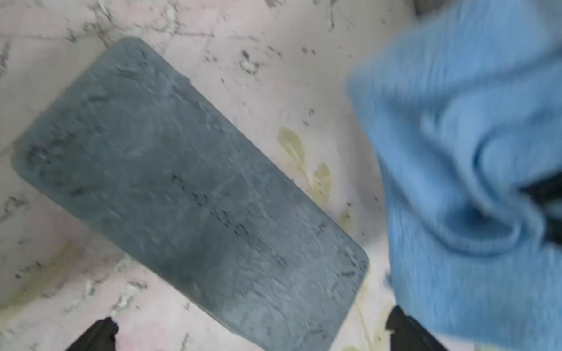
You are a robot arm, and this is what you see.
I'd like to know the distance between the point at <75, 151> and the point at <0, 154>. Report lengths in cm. 4.4 cm.
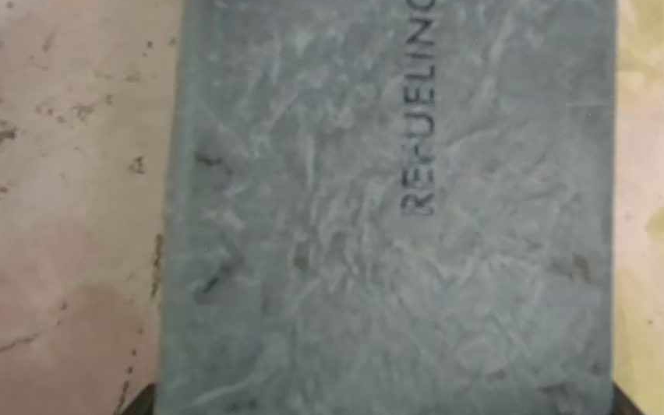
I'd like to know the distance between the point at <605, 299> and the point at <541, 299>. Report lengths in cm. 1.0 cm.
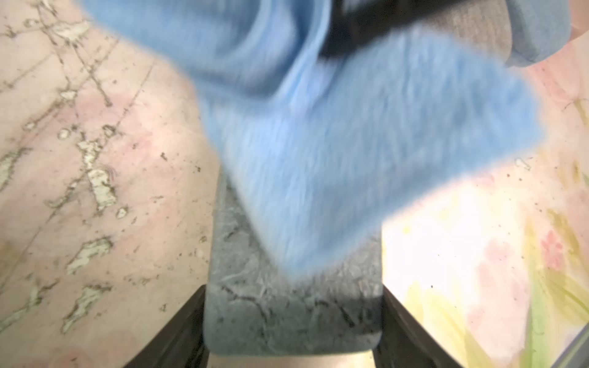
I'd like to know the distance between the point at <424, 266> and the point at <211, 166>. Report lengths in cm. 14.3 cm.
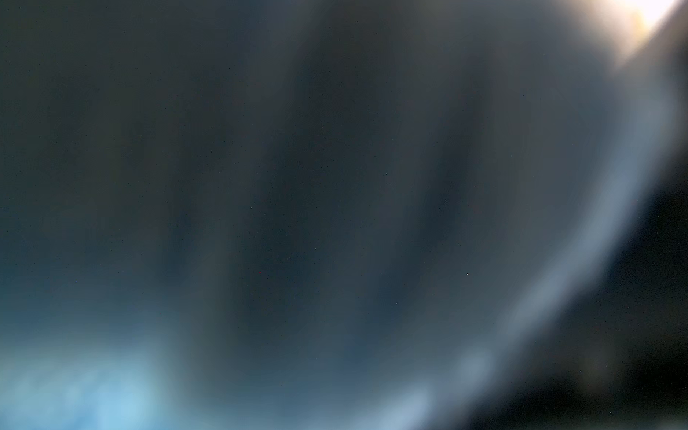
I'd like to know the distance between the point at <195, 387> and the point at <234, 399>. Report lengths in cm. 2.0 cm.
